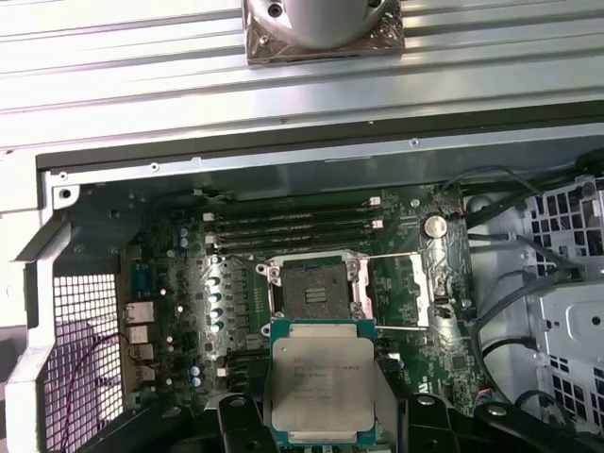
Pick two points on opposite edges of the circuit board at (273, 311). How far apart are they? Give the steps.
Real span ~ 28.2 cm
Edges: (154, 319), (471, 298)
Span in the image = sqrt((471 - 154)**2 + (319 - 298)**2) = 318 px
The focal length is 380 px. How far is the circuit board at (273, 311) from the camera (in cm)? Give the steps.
Depth = focal length * real span / span in the image = 380 * 28.2 / 318 = 33.7 cm
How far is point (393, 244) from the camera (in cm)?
34.0
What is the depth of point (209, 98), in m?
0.378
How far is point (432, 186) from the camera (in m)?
0.343
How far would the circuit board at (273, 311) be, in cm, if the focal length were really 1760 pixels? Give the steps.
Depth = focal length * real span / span in the image = 1760 * 28.2 / 318 = 156.1 cm
